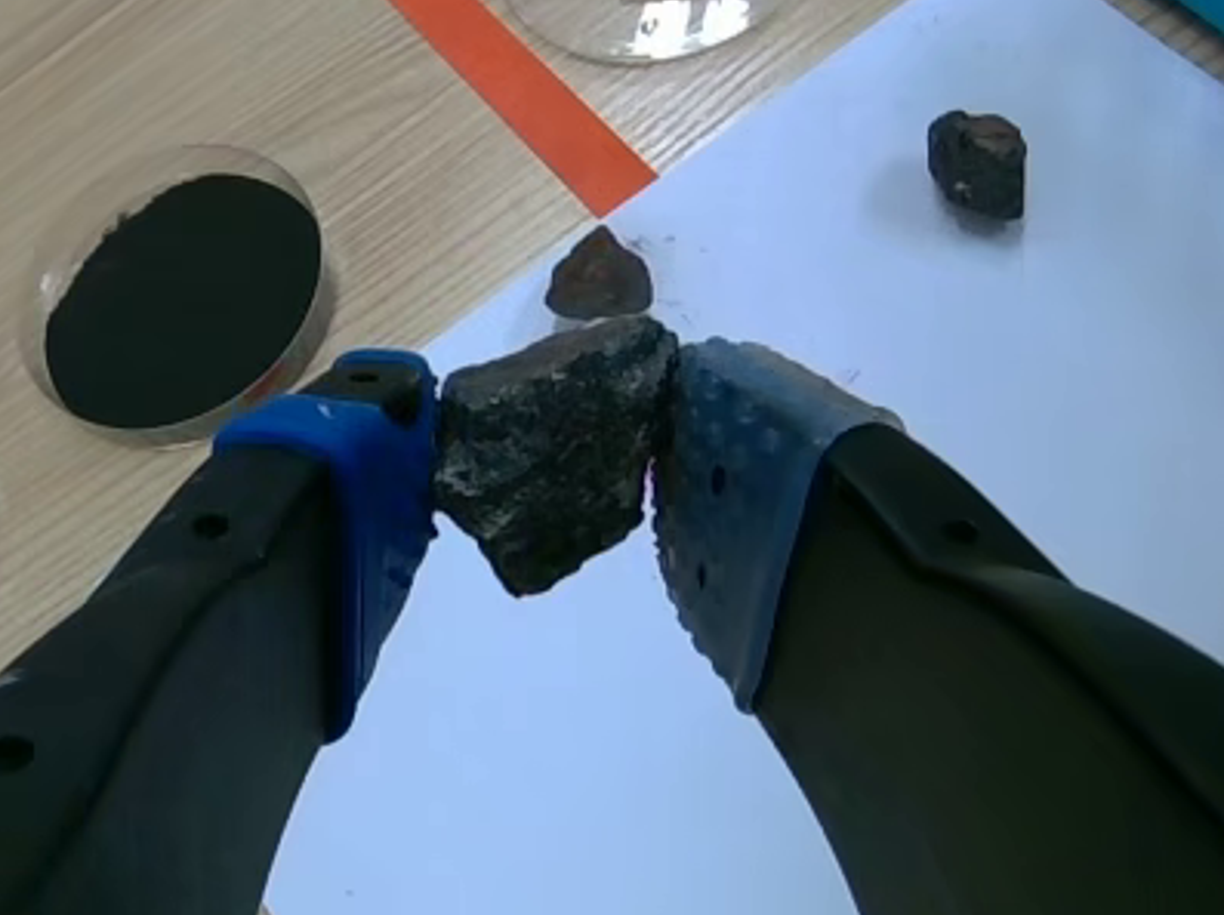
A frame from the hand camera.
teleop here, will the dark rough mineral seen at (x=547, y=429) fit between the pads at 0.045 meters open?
yes
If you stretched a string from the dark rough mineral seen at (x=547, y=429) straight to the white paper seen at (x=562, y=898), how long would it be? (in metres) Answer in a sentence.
The distance separating the dark rough mineral seen at (x=547, y=429) and the white paper seen at (x=562, y=898) is roughly 0.152 meters.
